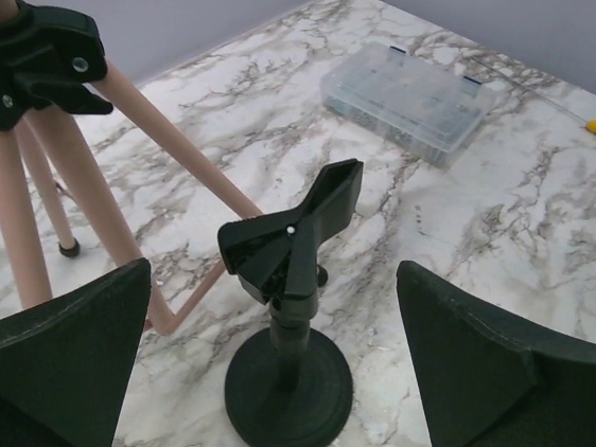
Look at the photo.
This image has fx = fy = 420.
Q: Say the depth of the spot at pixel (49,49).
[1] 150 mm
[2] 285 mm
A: 1
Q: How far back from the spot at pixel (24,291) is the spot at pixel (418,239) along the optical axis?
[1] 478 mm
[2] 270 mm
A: 2
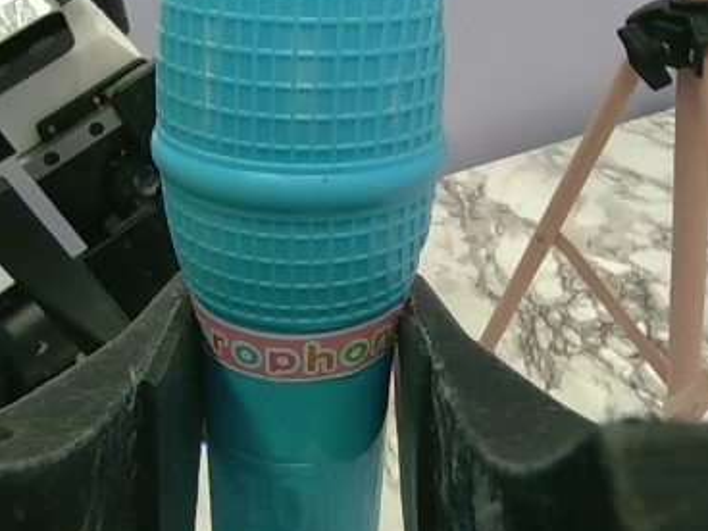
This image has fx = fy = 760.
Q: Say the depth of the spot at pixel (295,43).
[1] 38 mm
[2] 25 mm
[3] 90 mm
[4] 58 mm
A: 3
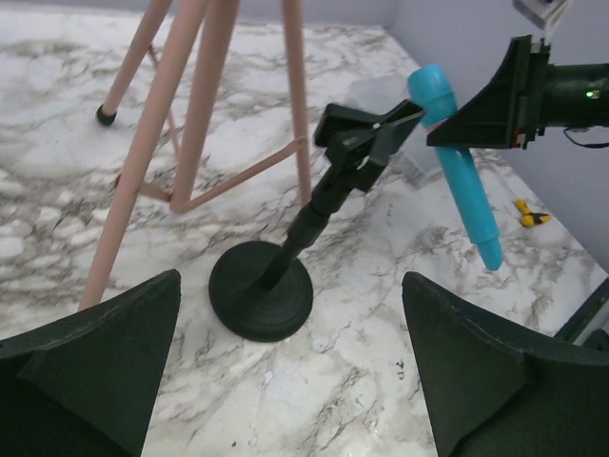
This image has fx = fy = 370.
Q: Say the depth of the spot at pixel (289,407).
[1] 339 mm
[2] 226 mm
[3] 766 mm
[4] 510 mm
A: 1
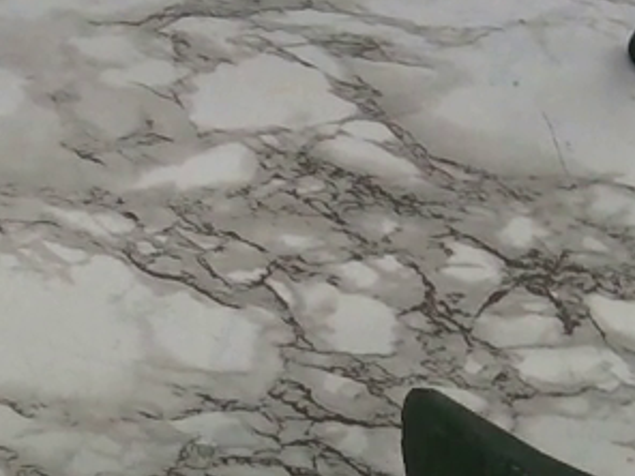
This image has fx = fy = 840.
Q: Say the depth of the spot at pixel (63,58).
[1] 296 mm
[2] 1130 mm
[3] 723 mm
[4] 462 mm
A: 1
